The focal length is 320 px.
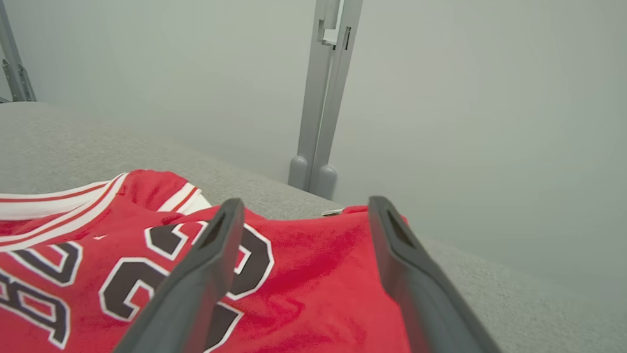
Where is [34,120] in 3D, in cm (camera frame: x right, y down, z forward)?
(-38.2, -7.7, 39.9)

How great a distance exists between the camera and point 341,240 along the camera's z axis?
26.6 cm

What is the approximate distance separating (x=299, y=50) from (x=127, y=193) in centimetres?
41.0

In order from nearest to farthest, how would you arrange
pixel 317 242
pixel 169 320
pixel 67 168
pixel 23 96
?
pixel 169 320 → pixel 317 242 → pixel 67 168 → pixel 23 96

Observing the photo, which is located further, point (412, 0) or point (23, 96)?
point (23, 96)

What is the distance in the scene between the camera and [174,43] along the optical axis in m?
0.66

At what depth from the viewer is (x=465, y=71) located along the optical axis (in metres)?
0.48

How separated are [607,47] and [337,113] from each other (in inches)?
15.02

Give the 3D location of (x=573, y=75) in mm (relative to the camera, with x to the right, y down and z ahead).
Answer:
(350, -136, 436)

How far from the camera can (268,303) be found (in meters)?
0.21

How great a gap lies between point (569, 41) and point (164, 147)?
545mm

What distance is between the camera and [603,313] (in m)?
0.28

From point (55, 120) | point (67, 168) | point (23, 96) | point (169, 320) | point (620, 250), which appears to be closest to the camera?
point (169, 320)

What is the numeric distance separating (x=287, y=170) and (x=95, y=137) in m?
0.39

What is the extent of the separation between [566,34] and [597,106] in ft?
0.35

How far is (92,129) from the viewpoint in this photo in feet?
1.33

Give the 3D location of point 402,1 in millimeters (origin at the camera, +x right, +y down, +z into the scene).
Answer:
(132, -259, 474)

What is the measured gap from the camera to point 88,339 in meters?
0.17

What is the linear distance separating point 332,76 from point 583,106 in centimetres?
36.9

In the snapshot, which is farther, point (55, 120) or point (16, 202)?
point (55, 120)

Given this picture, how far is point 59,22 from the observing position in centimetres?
76.5

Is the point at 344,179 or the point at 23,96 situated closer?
the point at 344,179

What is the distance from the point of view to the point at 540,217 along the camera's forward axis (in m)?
0.54
